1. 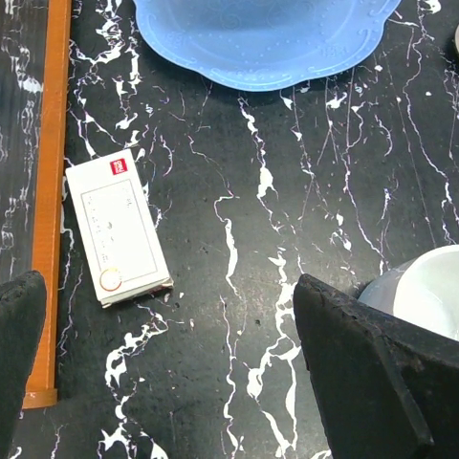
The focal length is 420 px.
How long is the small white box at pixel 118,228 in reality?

0.115 metres

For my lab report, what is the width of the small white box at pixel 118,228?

0.055 metres

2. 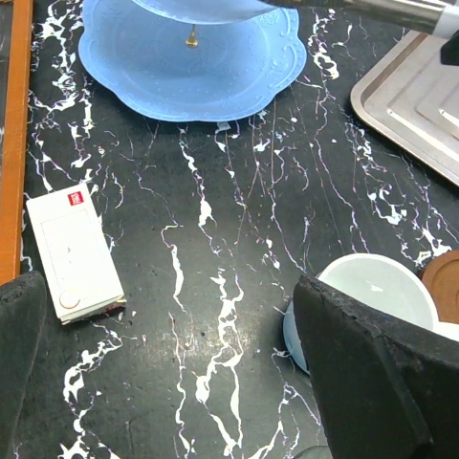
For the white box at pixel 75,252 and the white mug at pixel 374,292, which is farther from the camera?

the white box

